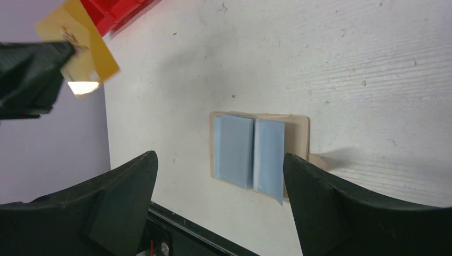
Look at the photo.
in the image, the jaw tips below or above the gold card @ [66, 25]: below
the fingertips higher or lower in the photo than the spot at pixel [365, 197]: higher
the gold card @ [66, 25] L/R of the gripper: left
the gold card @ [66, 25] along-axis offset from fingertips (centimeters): 14
